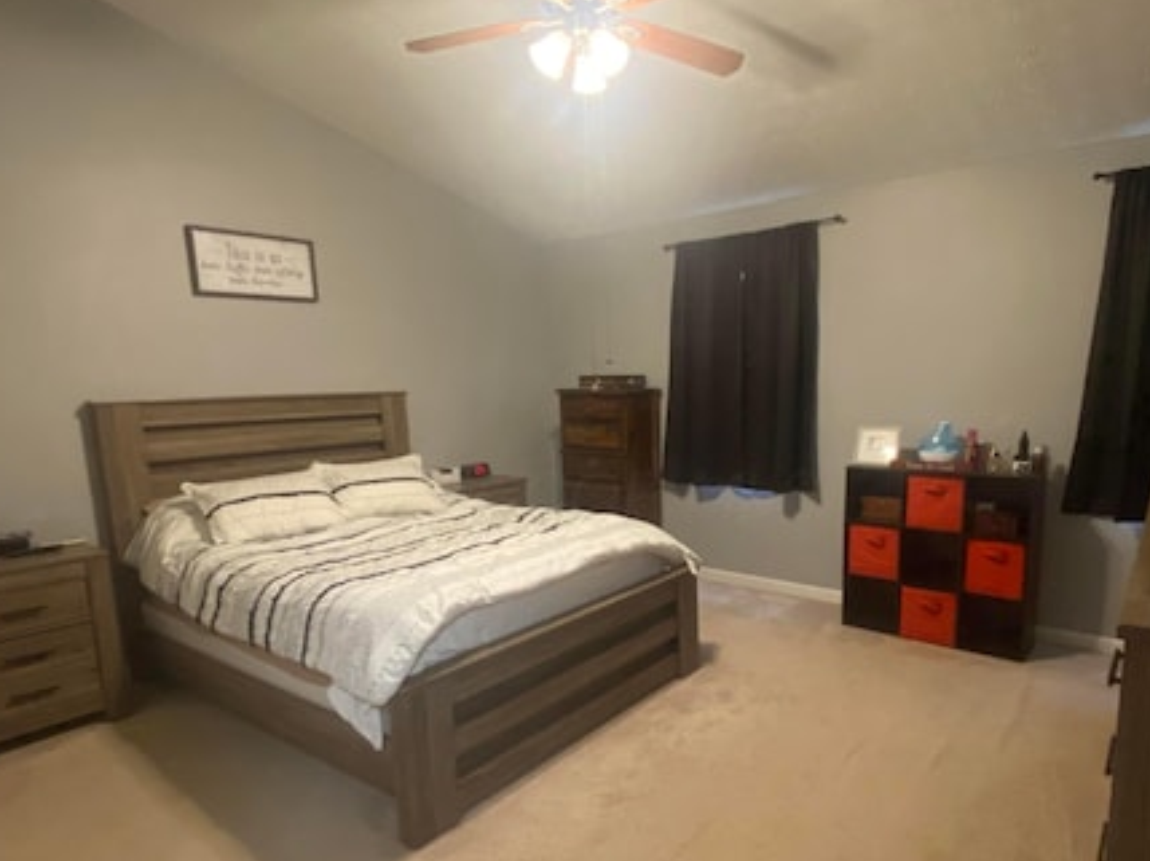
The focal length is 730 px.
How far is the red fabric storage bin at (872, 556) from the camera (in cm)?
372.7
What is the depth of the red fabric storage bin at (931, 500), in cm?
349.2
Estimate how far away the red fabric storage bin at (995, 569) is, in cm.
337.9
